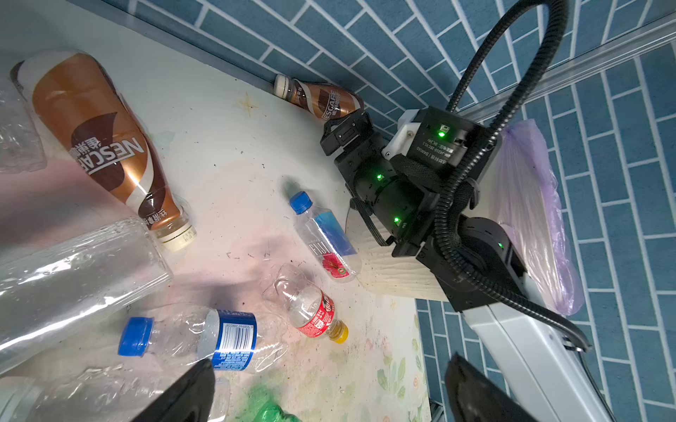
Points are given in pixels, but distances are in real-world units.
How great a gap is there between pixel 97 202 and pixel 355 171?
264 millimetres

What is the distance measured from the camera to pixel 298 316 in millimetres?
313

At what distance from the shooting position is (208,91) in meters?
0.320

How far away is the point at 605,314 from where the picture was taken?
18.35 inches

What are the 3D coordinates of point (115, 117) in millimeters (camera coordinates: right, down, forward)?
(-178, -89, 198)

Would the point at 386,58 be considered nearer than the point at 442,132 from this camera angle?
No

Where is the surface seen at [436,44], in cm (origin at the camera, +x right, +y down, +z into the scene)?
(17.5, -28.4, 38.5)

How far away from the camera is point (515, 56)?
440mm

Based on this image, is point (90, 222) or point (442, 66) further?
point (442, 66)

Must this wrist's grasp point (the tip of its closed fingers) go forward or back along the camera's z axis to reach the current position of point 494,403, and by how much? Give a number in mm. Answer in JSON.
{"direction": "back", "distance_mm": 29}

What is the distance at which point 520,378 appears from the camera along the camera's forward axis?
0.629ft

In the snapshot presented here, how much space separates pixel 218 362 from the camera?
234 millimetres

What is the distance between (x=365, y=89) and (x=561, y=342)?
463 millimetres

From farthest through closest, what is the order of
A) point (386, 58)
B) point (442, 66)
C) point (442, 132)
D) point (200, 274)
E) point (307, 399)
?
point (442, 66) > point (386, 58) > point (307, 399) > point (200, 274) > point (442, 132)

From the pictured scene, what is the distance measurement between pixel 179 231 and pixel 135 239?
58 millimetres

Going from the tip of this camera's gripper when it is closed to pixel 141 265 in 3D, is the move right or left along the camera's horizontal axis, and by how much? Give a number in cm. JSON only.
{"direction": "left", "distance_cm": 14.9}

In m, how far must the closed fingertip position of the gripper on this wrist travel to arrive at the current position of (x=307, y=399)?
0.333

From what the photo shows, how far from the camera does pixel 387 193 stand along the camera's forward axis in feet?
0.788

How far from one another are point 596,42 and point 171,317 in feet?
2.574

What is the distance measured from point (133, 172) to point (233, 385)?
0.808ft

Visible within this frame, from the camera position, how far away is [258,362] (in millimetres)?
264

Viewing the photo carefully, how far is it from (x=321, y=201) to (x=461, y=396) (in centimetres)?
38.2

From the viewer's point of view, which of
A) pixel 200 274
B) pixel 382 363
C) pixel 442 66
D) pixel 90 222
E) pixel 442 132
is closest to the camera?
pixel 442 132

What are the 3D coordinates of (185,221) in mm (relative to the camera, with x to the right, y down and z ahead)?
(-153, -9, 251)

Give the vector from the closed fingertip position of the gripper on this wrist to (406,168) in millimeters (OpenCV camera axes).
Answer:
(68, -102, 113)

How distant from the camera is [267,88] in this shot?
401 millimetres

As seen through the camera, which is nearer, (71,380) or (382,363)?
(71,380)
